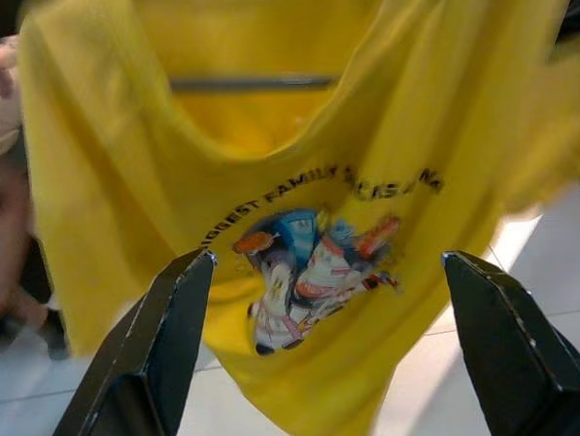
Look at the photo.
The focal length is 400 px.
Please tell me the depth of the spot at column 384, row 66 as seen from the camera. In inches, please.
The distance from the camera to the spot at column 384, row 66 is 7.9 inches.
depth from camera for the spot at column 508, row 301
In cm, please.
In this image, the depth of the spot at column 508, row 301 is roughly 8.2 centimeters.
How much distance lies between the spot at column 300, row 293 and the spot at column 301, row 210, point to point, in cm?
The Euclidean distance from the spot at column 300, row 293 to the spot at column 301, row 210 measures 10.2 centimeters.
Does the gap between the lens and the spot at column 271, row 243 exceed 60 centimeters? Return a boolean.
False
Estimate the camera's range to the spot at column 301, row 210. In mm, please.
The spot at column 301, row 210 lies at roughly 331 millimeters from the camera.
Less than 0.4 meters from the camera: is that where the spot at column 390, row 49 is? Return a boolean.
True
